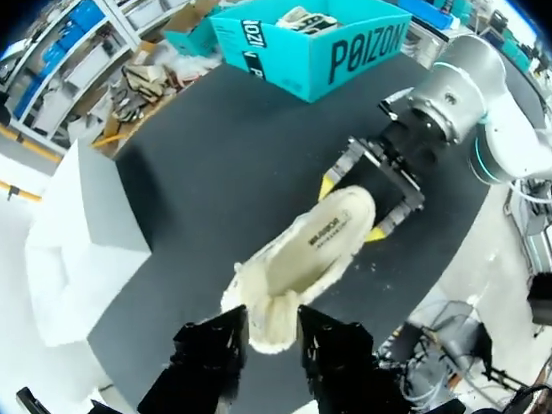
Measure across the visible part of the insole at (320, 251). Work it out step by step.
True size ≈ 6.1 cm
Edges: (299, 232), (332, 262)
Size in pixels = √((332 − 299)² + (262 − 232)²) = 45 px
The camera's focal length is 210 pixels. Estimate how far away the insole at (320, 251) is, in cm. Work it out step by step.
Depth = focal length × true size / size in pixels = 210 × 6.1 / 45 = 28.5 cm
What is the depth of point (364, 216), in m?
0.269
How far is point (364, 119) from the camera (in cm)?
32.7
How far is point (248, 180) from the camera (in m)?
0.338
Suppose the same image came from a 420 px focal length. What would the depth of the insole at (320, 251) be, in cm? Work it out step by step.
Depth = focal length × true size / size in pixels = 420 × 6.1 / 45 = 56.9 cm
